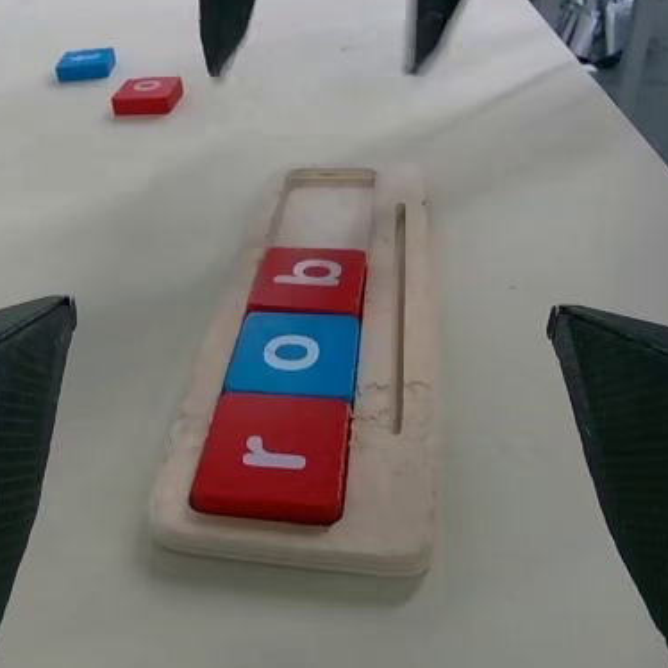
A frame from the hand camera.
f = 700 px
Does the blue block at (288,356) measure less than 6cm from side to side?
Yes.

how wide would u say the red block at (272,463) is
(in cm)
Roughly 3cm.

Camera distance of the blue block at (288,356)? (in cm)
Roughly 17cm.

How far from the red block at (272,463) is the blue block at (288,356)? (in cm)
Roughly 3cm.

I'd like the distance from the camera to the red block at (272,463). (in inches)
Roughly 6in.

